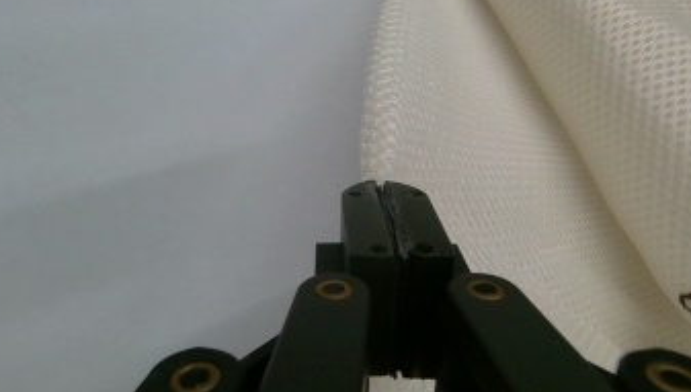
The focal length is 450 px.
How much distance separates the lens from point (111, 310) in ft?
0.431

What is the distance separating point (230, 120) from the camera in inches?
6.83

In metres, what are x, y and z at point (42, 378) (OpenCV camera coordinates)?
(-0.085, 0.051, 0.119)

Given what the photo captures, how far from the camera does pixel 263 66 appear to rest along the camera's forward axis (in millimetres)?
190

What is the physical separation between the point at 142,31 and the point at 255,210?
8.4cm

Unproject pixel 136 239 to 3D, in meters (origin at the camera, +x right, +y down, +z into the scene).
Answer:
(-0.067, 0.014, 0.141)

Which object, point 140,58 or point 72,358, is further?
point 140,58

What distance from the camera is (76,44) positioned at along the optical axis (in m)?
0.161

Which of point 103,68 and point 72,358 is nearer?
point 72,358

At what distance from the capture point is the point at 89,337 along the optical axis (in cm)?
12.7

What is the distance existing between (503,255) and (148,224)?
13.3 cm

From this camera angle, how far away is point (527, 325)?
6.7 cm

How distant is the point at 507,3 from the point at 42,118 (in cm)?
21.7

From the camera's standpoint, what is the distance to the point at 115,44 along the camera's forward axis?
0.168 m

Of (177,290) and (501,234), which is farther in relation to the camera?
(501,234)

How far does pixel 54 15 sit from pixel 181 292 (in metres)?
0.113

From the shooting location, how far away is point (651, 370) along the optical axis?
0.061 m

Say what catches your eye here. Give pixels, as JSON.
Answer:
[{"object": "mesh", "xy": [560, 122]}]
